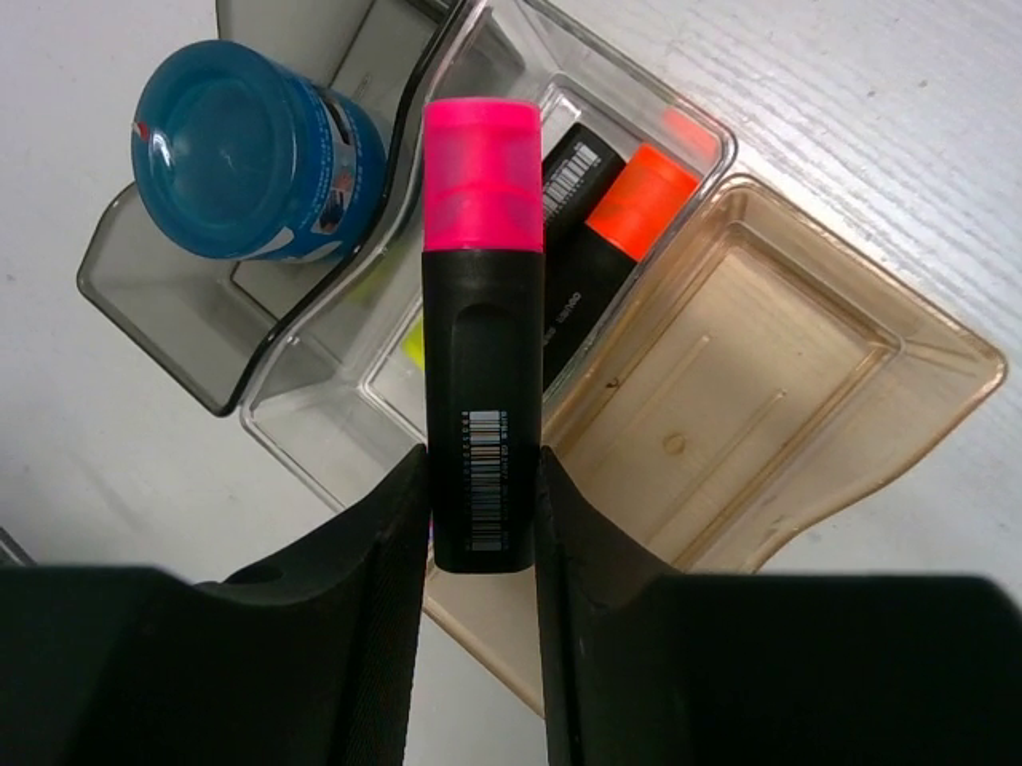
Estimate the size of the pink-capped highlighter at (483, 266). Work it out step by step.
True size ≈ 10.4 cm
Endpoints: (483, 99), (483, 572)
Size in pixels = 572 − 99 = 473 px
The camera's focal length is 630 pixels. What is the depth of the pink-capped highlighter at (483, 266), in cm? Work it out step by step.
Distance from the camera = focal length × true size ÷ size in pixels = 630 × 10.4 ÷ 473 = 13.9 cm
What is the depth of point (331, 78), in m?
0.249
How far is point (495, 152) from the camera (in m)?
0.132
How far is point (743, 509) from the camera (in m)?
0.229
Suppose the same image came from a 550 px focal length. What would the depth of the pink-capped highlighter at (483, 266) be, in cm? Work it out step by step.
Distance from the camera = focal length × true size ÷ size in pixels = 550 × 10.4 ÷ 473 = 12.1 cm
